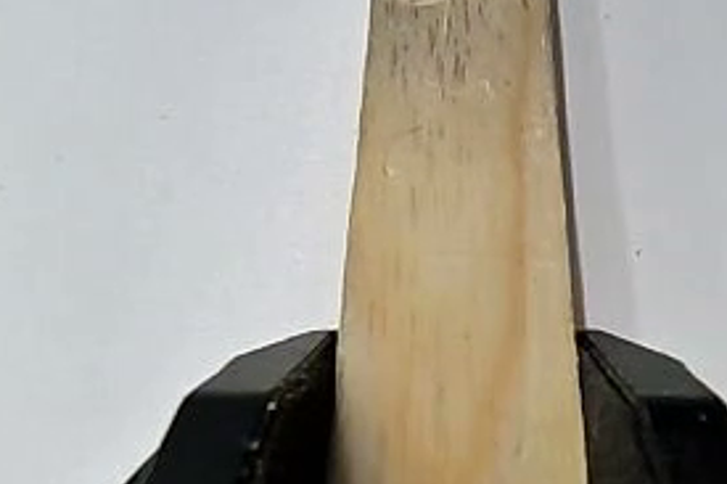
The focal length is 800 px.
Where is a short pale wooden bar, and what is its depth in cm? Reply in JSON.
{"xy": [461, 202], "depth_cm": 10.5}
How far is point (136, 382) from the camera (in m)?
0.106
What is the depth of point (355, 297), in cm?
9.8
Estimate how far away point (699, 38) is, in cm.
13.5
